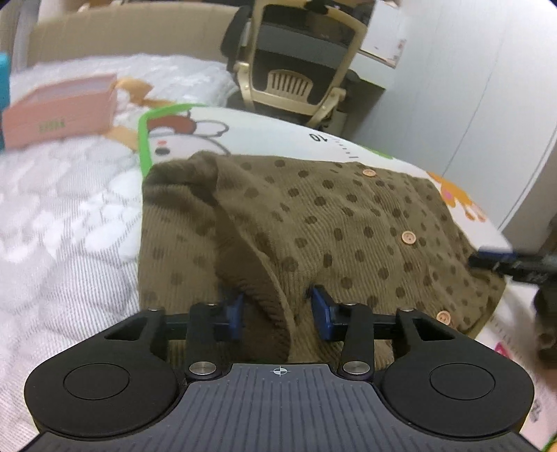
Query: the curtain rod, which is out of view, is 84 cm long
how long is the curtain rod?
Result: 84 cm
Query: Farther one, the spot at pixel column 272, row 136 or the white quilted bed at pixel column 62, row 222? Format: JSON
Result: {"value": "spot at pixel column 272, row 136"}
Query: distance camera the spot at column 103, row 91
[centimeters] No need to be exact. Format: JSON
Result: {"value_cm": 26}
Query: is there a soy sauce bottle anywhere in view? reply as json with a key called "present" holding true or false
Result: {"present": false}
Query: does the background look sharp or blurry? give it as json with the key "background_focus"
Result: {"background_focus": "blurry"}
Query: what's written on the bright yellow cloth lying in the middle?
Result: the cloth in the middle is a dark olive-brown, not bright yellow, and no writing shows on it.
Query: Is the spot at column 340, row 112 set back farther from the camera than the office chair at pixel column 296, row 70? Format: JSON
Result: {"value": true}
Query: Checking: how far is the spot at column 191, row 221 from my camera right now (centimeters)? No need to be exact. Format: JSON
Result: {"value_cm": 16}
